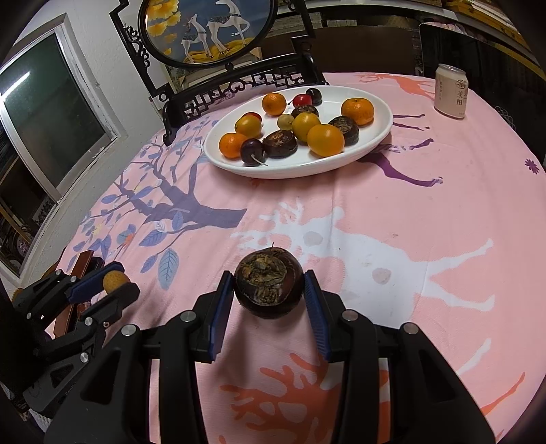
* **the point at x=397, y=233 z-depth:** 0.15 metres
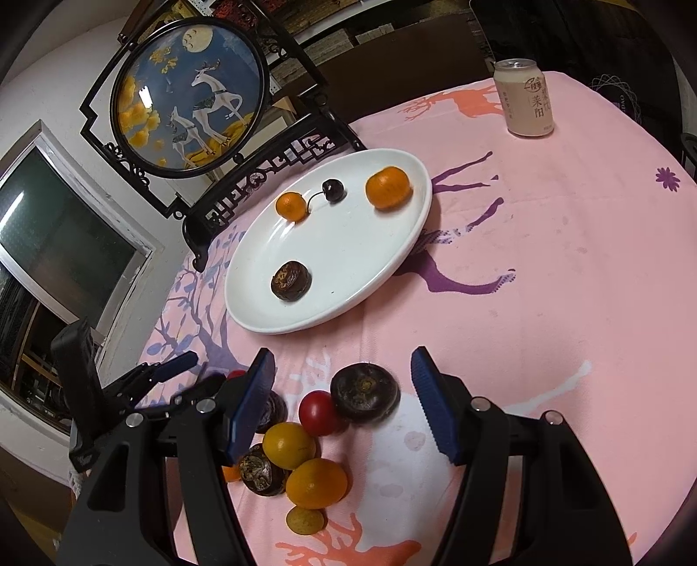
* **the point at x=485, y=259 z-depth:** 0.18 metres
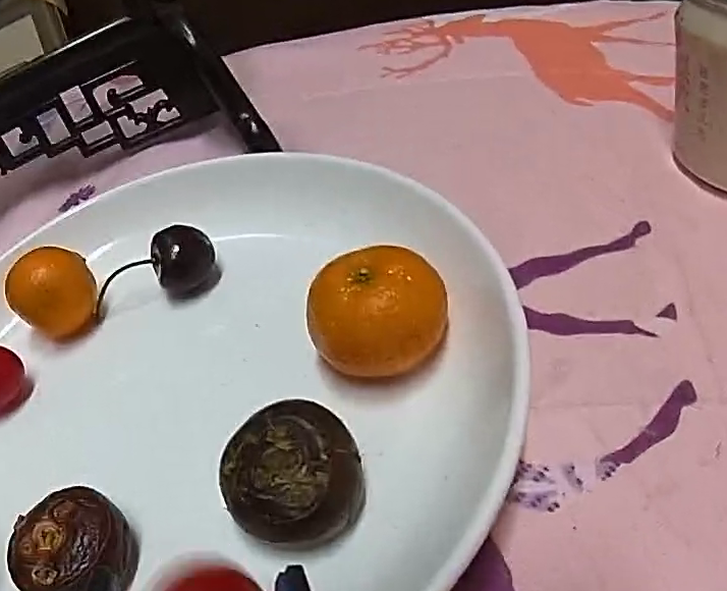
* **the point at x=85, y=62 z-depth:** 0.34 metres
